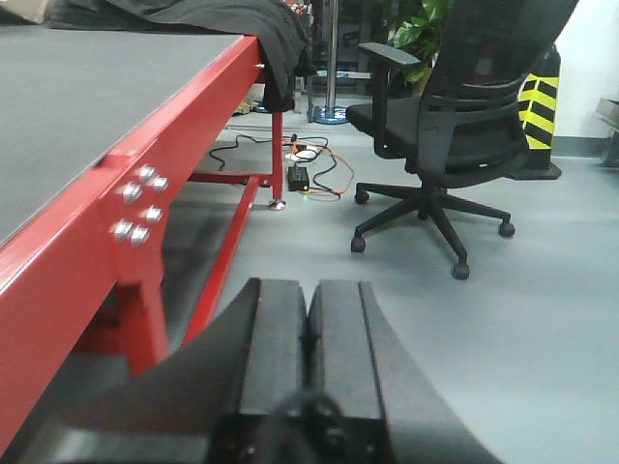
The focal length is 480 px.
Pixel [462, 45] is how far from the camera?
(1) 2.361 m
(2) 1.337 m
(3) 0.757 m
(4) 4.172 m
2
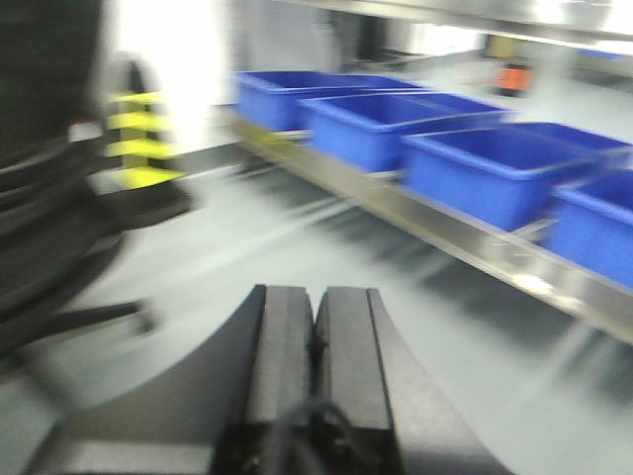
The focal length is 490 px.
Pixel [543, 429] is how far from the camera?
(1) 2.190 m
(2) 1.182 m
2
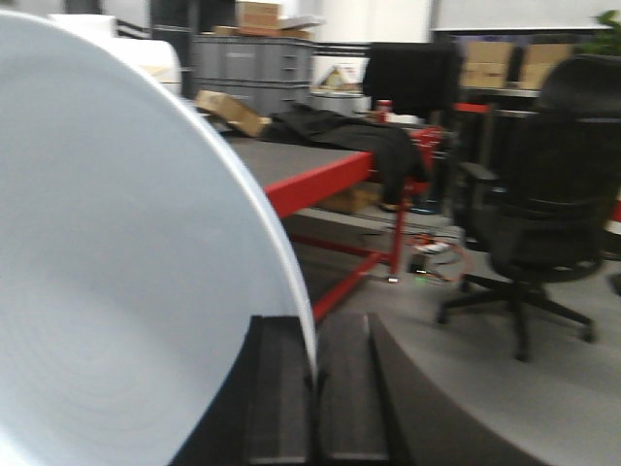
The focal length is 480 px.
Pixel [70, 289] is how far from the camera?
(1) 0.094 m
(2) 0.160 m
2
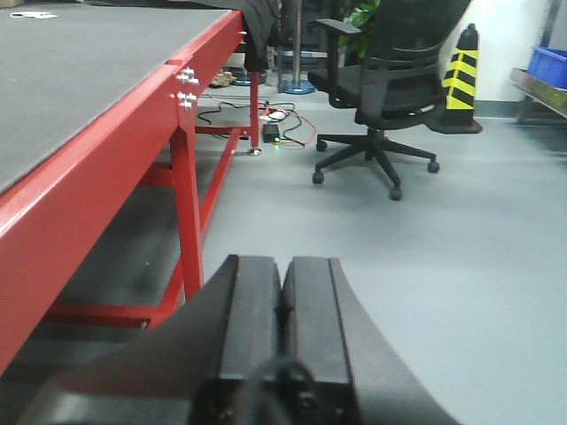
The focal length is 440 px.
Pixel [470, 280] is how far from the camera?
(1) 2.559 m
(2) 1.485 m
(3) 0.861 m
2
